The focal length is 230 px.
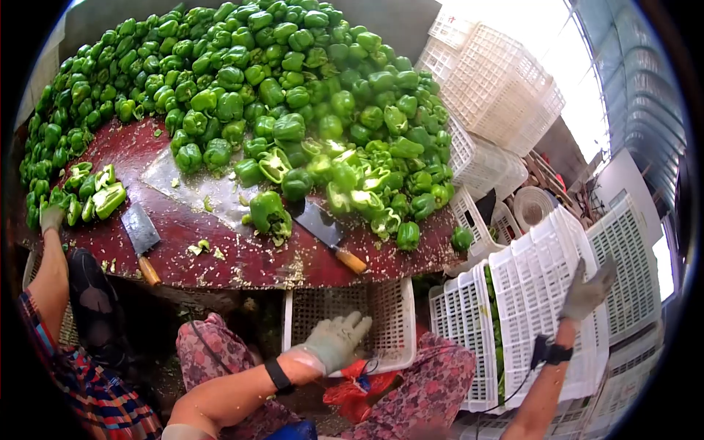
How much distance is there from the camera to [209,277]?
0.420 meters

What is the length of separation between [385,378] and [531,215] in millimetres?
1375

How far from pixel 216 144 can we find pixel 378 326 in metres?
0.791

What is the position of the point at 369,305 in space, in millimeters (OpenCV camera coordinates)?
(75, 375, 797)

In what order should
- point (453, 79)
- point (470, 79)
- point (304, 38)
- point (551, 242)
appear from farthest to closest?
point (453, 79) → point (470, 79) → point (304, 38) → point (551, 242)

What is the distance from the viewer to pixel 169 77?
547mm

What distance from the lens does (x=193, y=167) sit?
20.44 inches

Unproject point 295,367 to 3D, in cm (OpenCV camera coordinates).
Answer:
(-7.7, 22.7, 25.1)

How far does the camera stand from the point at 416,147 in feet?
2.447

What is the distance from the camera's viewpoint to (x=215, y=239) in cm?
47.0

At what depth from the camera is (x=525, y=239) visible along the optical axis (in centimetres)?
47.5

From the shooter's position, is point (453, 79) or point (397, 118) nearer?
point (397, 118)

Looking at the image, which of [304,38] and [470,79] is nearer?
[304,38]

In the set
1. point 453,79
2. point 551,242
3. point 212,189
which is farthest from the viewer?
point 453,79

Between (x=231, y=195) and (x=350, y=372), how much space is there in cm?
54.9

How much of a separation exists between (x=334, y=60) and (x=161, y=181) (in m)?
0.749

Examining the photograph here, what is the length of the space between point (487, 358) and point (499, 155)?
88.7 centimetres

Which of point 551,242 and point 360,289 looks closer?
point 551,242

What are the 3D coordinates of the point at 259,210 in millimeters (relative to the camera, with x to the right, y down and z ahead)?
(-214, 11, 507)

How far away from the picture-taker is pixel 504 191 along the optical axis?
1091 mm

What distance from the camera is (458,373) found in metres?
0.332

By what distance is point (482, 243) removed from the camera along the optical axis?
800mm

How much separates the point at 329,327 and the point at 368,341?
50.8 centimetres
